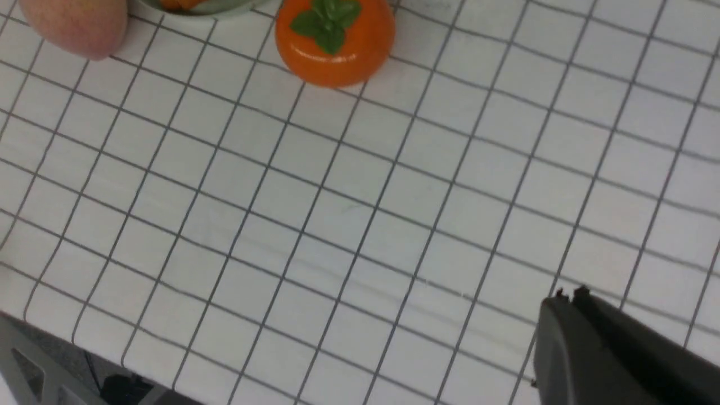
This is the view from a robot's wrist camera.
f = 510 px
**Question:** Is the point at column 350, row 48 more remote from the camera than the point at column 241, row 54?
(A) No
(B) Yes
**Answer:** A

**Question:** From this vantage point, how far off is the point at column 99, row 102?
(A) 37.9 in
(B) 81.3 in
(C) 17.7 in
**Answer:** C

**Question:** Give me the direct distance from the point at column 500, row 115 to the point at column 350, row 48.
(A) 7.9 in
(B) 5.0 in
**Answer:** B

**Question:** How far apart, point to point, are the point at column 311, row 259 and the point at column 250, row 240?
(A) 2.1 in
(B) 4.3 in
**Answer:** A

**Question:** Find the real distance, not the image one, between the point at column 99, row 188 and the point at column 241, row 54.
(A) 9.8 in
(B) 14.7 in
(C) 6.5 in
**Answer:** C

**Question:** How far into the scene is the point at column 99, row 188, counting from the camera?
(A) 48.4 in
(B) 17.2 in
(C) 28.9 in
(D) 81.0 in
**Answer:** B

